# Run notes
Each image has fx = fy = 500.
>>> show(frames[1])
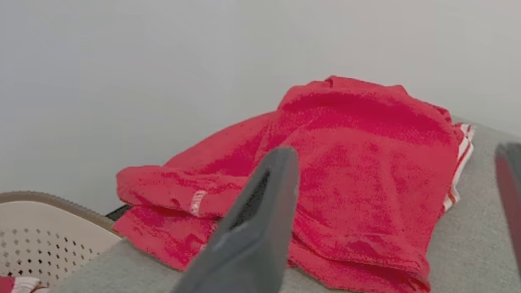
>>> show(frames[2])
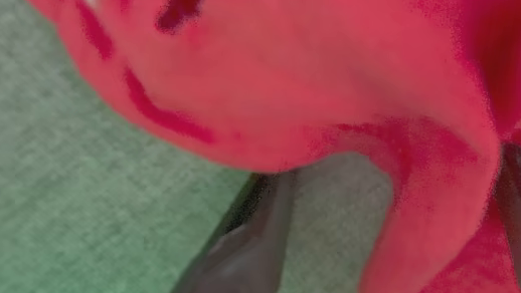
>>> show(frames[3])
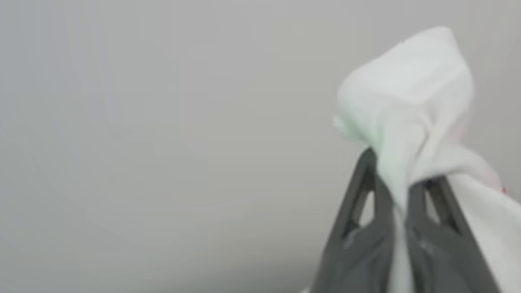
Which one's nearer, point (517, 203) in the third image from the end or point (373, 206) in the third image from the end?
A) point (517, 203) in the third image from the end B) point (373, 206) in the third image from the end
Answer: A)
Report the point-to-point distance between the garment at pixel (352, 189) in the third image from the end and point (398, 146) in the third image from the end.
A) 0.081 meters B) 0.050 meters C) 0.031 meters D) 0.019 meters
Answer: B)
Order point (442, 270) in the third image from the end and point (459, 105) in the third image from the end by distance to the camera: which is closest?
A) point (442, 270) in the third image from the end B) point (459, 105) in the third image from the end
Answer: A)
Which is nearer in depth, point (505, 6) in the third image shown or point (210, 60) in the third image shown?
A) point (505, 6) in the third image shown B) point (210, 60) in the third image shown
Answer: A)
